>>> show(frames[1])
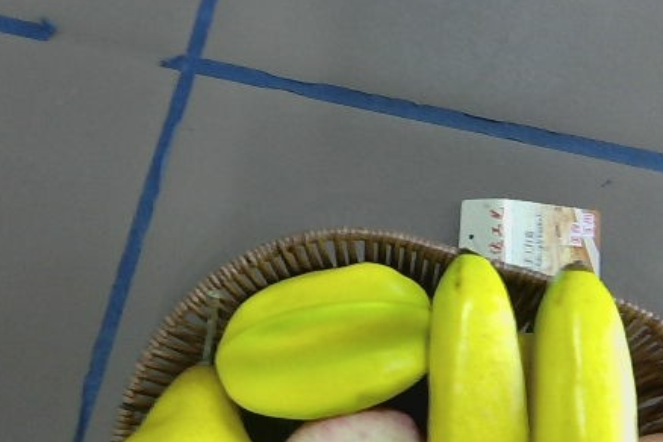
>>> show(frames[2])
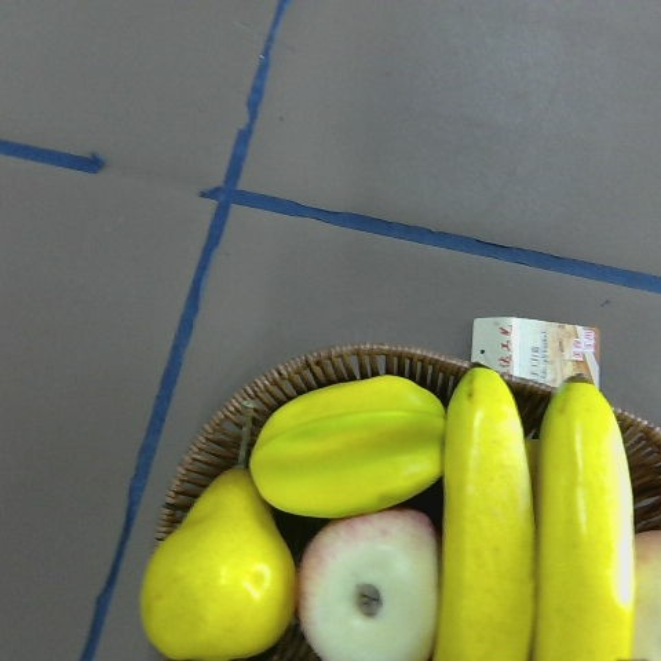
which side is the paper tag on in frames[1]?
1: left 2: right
2: right
